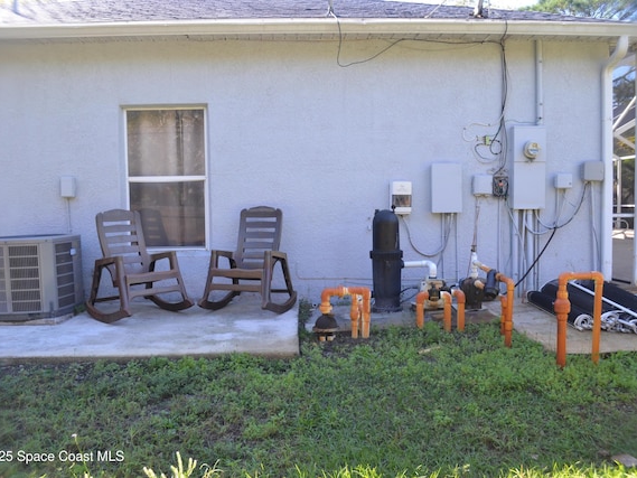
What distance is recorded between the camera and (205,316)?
16.8 feet

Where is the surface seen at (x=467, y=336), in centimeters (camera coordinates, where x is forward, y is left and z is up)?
(444, -132, -86)

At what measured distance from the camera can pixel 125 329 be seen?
4636 mm

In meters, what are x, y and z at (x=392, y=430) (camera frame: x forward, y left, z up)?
(2.82, -0.41, -1.07)

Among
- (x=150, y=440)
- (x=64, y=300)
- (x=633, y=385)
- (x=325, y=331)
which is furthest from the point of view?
(x=64, y=300)

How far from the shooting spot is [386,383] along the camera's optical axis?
11.2ft

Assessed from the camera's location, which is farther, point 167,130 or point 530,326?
point 167,130

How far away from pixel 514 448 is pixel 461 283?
246 cm

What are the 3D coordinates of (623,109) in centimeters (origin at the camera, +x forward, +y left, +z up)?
(820, -502, 214)

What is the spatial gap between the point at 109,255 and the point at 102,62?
2.34 metres

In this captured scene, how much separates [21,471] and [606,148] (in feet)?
20.3

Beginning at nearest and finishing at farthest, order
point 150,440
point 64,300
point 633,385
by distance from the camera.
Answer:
point 150,440
point 633,385
point 64,300

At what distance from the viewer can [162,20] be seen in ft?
17.7

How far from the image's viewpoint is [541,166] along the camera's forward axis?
5727 millimetres

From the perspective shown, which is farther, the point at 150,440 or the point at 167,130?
the point at 167,130

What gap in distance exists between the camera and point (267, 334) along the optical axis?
4.38 metres

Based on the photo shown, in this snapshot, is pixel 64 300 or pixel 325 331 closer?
pixel 325 331

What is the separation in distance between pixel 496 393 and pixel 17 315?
4426 millimetres

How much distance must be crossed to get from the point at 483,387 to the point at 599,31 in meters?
4.38

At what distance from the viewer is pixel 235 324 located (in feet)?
15.7

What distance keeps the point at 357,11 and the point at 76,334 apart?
4695mm

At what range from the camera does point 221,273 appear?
497 cm

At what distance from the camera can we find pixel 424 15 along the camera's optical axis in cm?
585
